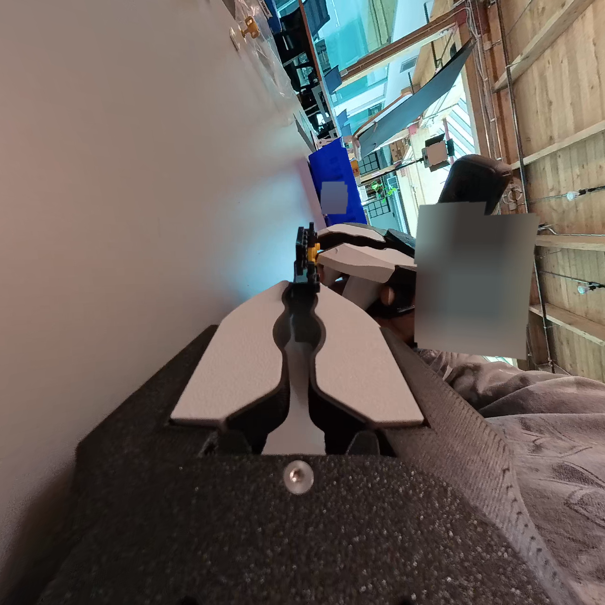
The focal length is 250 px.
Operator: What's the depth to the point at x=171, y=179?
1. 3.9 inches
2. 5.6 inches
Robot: 2
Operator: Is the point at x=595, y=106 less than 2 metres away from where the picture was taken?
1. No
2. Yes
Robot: 1
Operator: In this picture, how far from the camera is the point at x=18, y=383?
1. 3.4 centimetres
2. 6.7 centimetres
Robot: 2
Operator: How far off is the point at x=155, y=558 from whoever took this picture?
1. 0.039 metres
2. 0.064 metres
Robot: 1
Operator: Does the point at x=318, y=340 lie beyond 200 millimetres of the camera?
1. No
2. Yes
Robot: 1
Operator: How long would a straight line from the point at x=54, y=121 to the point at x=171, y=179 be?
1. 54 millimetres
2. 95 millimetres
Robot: 1
